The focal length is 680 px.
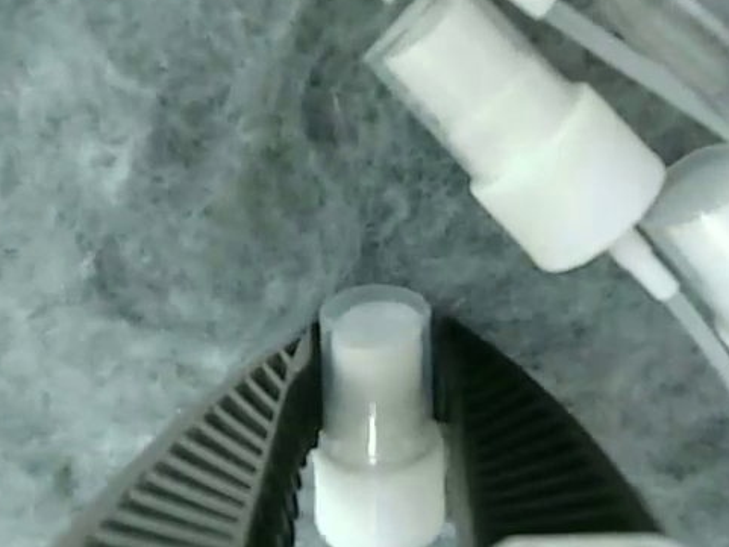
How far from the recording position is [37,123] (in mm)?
112

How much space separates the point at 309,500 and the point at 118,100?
8.3 cm

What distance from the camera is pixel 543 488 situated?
0.09 meters

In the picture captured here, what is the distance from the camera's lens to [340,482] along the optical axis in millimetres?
118

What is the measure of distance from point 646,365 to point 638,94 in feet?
0.15

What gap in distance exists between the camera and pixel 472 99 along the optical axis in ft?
0.30

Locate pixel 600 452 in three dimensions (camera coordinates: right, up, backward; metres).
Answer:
(0.033, -0.025, -0.093)

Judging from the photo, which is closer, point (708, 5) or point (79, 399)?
point (708, 5)

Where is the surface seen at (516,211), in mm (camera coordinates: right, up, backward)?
(21, 9, -94)

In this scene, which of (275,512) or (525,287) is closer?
(275,512)

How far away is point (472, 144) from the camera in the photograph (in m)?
0.09

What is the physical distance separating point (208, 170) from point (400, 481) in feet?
0.20

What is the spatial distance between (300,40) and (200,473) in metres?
0.07

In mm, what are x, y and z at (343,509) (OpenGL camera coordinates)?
(-4, -41, -119)

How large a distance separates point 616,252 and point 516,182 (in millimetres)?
23

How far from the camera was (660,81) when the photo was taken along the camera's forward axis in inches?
4.01

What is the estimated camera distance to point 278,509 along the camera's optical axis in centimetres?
9.6

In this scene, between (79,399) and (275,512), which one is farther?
(79,399)

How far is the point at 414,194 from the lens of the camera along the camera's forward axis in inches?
4.38

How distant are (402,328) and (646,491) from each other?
0.205 feet

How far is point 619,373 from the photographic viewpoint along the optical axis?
12.0cm
